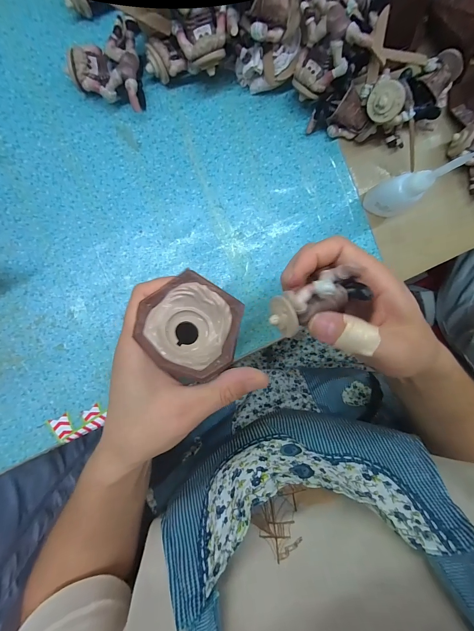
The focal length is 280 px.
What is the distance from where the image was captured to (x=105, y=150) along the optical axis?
0.819 feet

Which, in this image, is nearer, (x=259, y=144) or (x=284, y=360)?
(x=259, y=144)

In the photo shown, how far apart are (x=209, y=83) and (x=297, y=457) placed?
32.6 centimetres

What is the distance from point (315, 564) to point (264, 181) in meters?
0.301

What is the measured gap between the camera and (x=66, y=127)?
0.246 meters

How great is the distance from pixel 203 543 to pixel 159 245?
236 millimetres

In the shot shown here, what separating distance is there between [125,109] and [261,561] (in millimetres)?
369

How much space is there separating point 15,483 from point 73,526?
0.435 metres

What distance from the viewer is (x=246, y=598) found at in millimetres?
168

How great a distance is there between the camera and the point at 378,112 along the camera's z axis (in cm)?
23.0

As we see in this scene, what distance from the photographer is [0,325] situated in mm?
249

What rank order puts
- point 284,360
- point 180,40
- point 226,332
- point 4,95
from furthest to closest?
point 284,360 > point 4,95 > point 180,40 > point 226,332

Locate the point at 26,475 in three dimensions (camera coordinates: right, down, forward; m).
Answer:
(-0.397, 0.302, 0.533)

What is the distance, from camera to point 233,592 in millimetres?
170

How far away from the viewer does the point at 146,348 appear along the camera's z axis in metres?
0.169

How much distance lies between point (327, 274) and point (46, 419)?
0.272 m

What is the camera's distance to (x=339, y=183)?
272mm

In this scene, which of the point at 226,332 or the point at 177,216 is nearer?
the point at 226,332

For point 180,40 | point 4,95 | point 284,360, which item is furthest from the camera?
point 284,360

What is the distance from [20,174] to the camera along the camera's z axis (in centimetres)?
24.4

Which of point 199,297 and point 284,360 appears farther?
point 284,360

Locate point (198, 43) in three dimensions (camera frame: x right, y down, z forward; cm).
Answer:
(-2.9, -20.1, 20.9)

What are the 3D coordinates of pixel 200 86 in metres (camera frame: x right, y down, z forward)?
(-0.033, -0.206, 0.253)
